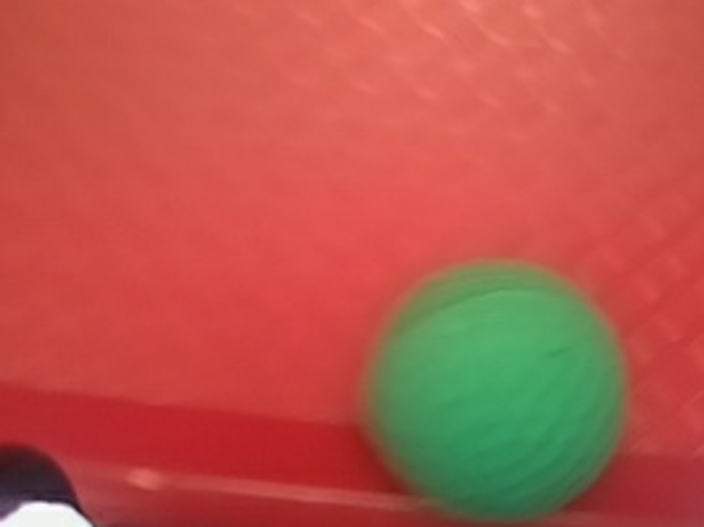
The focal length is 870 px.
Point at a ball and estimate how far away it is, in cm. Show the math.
Pixel: (499, 393)
Endpoints: (367, 392), (626, 392)
Apparent span = 626 - 367 = 259 px
Physical span ≈ 4.3 cm
Distance from the camera = focal length · physical span / apparent span = 870 · 4.3 / 259 = 14.4 cm
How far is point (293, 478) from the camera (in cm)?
15.2
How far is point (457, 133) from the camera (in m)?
0.169
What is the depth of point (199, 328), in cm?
16.5
